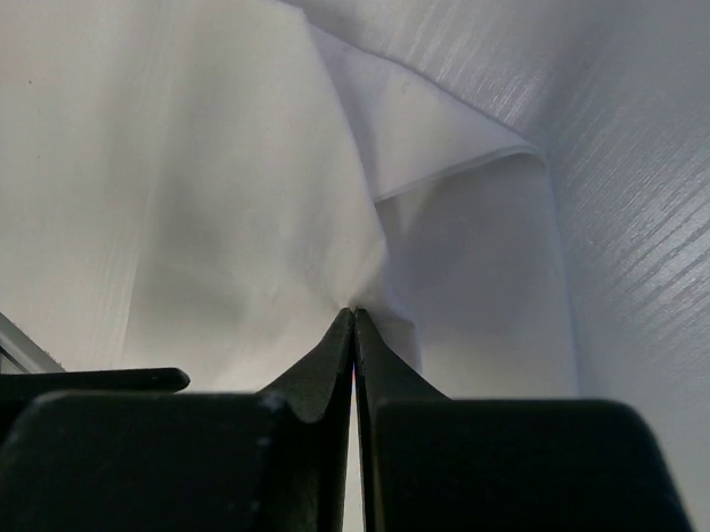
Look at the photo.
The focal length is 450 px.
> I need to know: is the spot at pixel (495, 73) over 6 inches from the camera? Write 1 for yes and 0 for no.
0
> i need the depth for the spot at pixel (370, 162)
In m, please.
~0.127 meters
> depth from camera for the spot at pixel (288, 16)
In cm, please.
~12.3 centimeters
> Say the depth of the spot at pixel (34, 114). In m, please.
~0.186 meters
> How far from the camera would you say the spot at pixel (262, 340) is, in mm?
~170 millimeters
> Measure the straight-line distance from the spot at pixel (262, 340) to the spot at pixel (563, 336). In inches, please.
~4.1 inches
